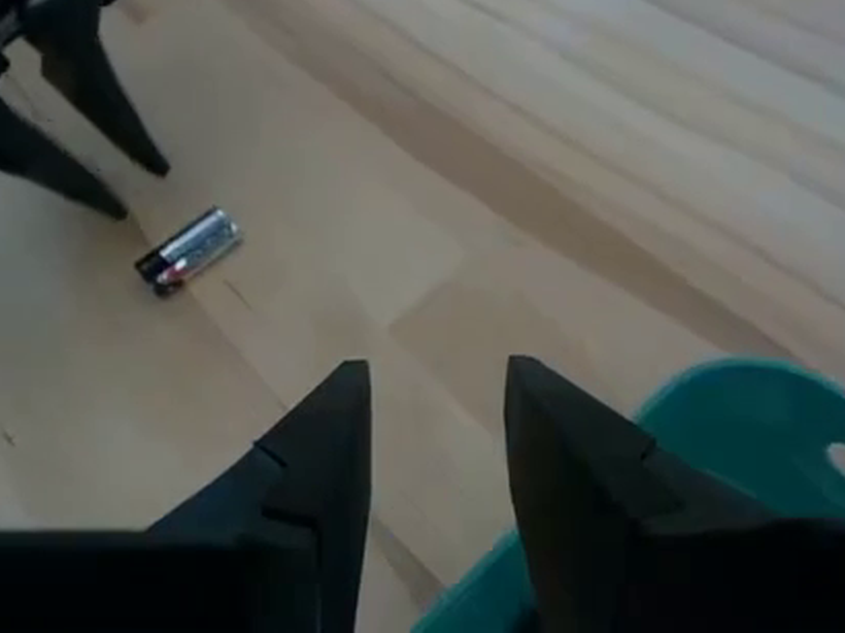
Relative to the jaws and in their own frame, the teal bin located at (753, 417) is 91 millimetres to the right, 44 millimetres down and 55 millimetres forward.
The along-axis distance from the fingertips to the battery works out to 172 millimetres.
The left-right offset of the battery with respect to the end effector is 78 millimetres to the left.
